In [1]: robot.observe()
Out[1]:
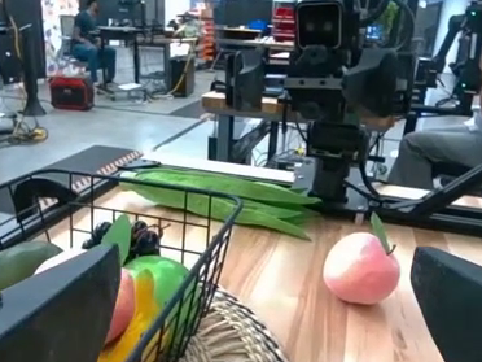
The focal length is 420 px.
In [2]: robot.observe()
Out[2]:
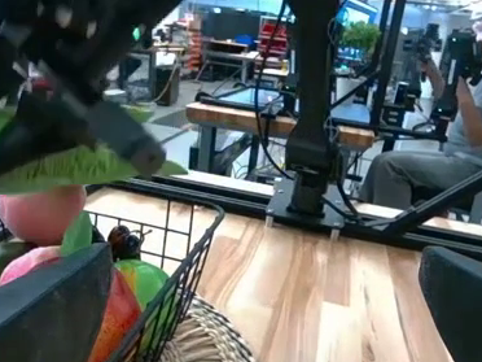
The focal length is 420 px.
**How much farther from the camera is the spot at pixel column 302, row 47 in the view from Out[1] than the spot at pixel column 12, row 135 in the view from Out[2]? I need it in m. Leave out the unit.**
0.261

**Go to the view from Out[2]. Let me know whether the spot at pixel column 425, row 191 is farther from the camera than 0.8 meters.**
Yes.

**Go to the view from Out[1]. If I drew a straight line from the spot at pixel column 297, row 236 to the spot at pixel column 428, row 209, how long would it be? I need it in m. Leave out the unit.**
0.215

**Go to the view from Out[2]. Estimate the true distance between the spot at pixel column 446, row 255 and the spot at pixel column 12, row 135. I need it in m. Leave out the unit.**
0.202

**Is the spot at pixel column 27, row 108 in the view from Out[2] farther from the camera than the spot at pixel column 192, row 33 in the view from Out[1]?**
No.

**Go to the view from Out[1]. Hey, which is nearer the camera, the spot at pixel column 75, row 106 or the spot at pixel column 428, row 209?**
spot at pixel column 428, row 209

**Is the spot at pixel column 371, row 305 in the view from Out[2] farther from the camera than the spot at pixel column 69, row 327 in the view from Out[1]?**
Yes.

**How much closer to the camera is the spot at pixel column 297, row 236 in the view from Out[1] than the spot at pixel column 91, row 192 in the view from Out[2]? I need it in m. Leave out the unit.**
0.121

